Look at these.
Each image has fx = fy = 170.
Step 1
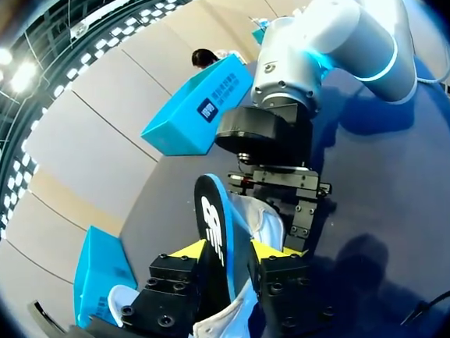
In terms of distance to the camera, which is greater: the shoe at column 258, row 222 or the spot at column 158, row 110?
spot at column 158, row 110
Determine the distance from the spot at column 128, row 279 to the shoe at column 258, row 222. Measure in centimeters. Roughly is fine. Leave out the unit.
42
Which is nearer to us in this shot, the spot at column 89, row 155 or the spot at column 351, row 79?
spot at column 351, row 79
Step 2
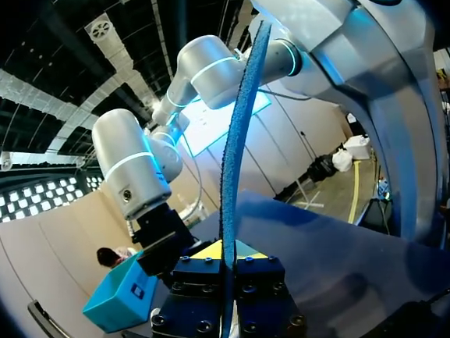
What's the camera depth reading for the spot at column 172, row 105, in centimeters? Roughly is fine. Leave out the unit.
52
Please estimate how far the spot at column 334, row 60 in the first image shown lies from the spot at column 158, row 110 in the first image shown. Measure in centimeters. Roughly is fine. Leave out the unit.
202
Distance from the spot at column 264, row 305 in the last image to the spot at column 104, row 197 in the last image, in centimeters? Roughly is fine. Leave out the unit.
319
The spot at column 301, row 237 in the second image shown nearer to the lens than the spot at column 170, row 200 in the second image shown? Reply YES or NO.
YES
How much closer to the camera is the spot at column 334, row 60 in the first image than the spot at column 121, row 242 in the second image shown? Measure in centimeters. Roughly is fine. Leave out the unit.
201
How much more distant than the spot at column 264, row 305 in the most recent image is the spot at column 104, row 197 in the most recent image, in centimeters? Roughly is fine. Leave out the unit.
229
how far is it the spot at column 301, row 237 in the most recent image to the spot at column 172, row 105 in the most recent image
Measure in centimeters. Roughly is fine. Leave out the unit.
57
